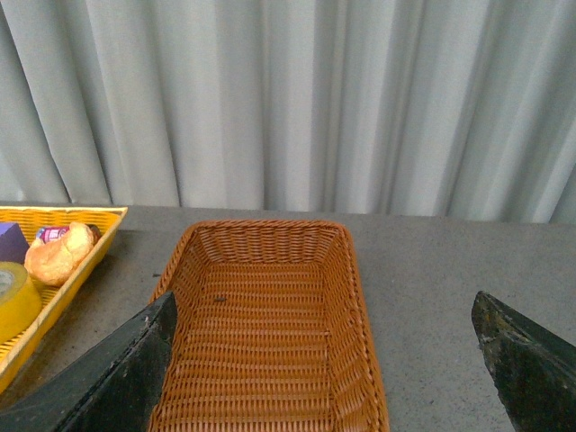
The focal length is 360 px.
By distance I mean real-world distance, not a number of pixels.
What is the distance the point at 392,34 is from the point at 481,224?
0.389m

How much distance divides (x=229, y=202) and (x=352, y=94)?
0.313m

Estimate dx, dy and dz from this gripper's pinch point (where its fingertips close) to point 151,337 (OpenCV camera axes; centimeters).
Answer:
(-3.9, 0.4, -2.0)

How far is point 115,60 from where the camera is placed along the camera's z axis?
564 millimetres

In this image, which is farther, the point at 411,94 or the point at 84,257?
the point at 411,94

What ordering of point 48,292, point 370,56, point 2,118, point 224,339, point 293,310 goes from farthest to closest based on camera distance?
point 2,118, point 370,56, point 48,292, point 293,310, point 224,339

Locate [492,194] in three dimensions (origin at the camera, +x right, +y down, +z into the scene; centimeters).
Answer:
(39.3, -4.9, 68.4)

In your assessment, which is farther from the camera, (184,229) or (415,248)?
(184,229)

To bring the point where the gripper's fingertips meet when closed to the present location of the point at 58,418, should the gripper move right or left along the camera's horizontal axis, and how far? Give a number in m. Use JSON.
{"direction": "left", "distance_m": 0.045}

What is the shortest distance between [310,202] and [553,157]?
0.447 m

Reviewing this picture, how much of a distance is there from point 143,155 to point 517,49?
663 millimetres

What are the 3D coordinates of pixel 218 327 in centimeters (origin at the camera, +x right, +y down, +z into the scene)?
(-8.7, 13.2, 44.4)

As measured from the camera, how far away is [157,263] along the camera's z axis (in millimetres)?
575

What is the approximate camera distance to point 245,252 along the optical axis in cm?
55.6

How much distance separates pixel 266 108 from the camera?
0.652 m

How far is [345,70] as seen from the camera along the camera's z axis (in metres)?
0.623

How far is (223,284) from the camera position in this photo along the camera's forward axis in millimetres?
513

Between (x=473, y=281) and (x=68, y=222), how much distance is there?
2.170ft

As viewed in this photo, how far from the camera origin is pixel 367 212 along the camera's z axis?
2.398ft

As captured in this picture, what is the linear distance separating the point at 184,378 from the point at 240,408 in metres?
0.072

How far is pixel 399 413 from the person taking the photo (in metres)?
0.360

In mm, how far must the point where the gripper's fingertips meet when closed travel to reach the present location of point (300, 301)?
394

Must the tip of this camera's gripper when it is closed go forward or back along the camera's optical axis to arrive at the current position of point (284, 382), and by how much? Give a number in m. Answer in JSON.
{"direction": "forward", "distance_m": 0.279}

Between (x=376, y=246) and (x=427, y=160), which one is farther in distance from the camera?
(x=427, y=160)

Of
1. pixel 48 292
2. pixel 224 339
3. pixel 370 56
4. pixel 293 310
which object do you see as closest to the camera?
pixel 224 339

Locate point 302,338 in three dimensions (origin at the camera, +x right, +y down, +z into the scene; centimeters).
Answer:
(1.7, 14.2, 42.9)

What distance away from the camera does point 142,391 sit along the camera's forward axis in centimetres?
7.9
